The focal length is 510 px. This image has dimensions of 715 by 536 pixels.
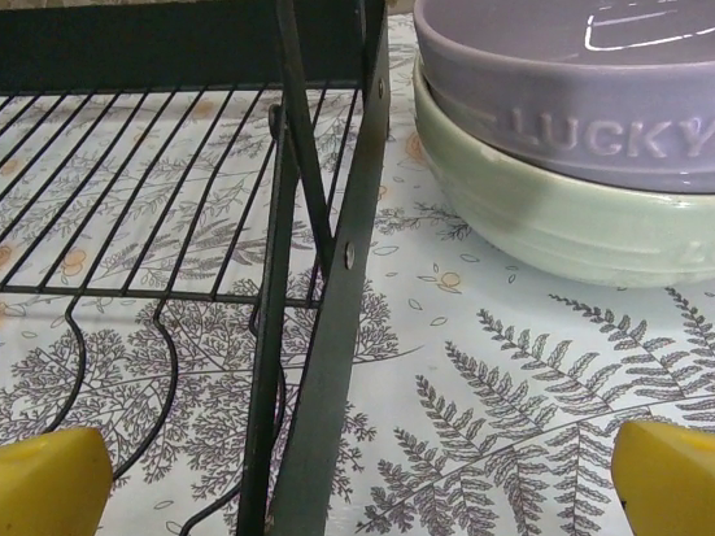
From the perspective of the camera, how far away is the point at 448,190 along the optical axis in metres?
0.176

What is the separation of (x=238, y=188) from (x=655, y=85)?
19.8 centimetres

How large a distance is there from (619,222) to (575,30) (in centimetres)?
12.9

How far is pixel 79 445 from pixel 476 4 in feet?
0.686

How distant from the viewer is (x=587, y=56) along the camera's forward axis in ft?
0.744

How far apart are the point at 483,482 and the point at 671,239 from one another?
9.0 centimetres

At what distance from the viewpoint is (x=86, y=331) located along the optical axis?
0.209 metres

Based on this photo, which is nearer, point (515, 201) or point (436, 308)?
point (515, 201)

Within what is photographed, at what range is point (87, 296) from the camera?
8.73 inches

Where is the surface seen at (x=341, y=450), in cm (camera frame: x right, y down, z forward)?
(-0.5, 6.0, 16.7)

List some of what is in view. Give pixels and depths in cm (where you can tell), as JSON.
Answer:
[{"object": "cream-green bowl", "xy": [585, 212], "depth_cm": 13.9}, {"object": "lilac bowl", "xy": [611, 62]}]

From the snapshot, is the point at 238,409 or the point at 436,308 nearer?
the point at 238,409

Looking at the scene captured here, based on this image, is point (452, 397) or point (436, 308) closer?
point (452, 397)

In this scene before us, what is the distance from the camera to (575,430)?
0.164m

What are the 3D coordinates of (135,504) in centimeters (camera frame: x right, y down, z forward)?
(-7.1, 7.5, 16.1)

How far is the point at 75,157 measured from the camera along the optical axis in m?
0.295

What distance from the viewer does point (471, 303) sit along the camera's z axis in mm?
201

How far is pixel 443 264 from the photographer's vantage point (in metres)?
0.216
